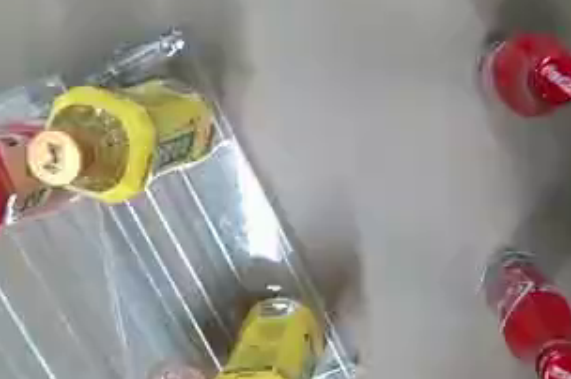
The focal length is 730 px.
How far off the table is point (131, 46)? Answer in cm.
0.0
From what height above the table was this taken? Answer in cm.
57.9
